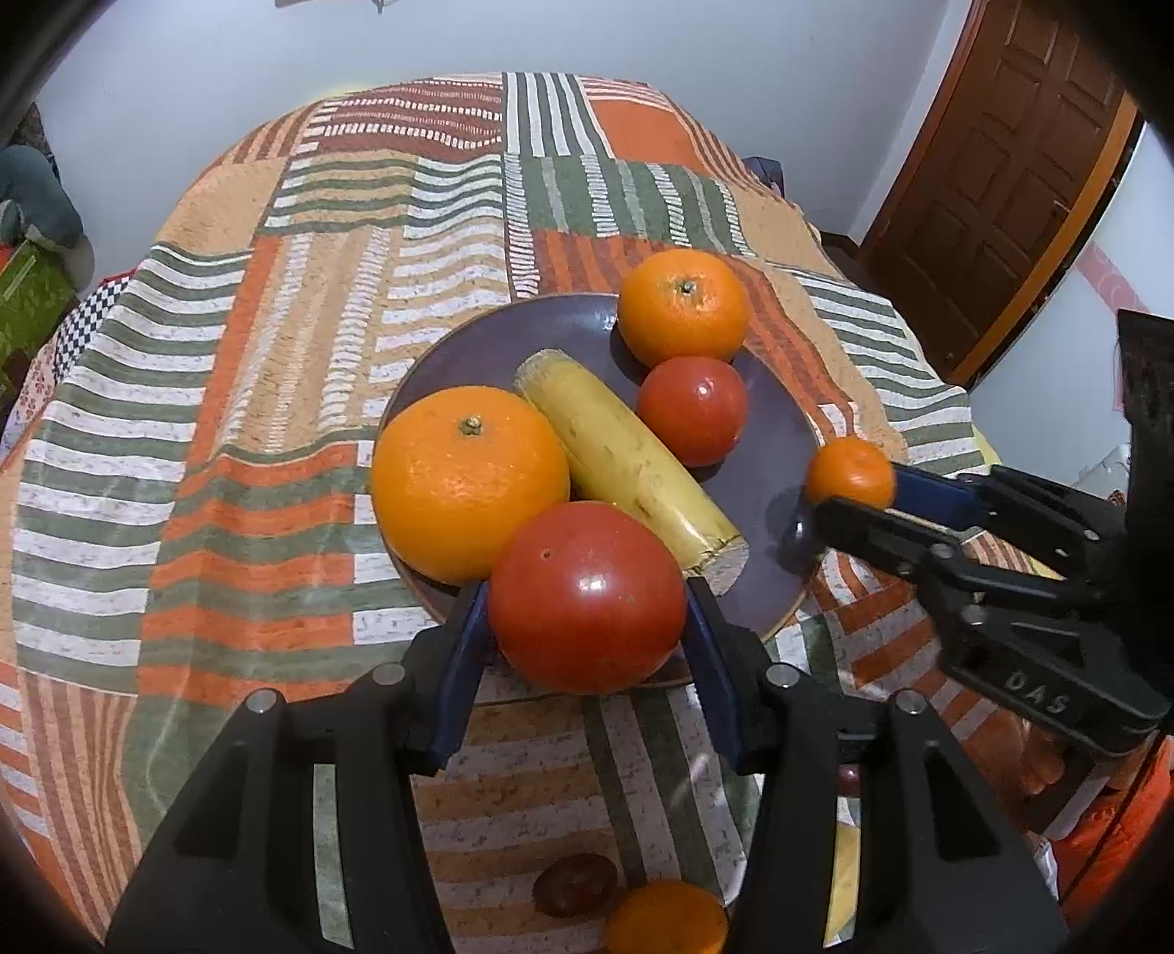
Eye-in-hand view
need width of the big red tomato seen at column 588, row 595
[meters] 0.046 meters
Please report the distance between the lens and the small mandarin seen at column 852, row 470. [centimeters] 13.5 centimeters
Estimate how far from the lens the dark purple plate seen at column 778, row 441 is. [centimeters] 19.9 centimeters
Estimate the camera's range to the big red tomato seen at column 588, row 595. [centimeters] 9.2 centimeters
